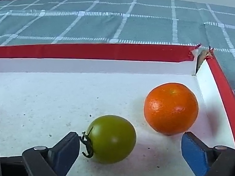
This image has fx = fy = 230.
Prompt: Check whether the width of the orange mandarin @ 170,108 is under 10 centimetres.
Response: yes

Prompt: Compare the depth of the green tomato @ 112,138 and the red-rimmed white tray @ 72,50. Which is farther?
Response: the red-rimmed white tray

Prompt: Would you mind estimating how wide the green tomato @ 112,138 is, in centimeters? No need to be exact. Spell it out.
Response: three centimetres

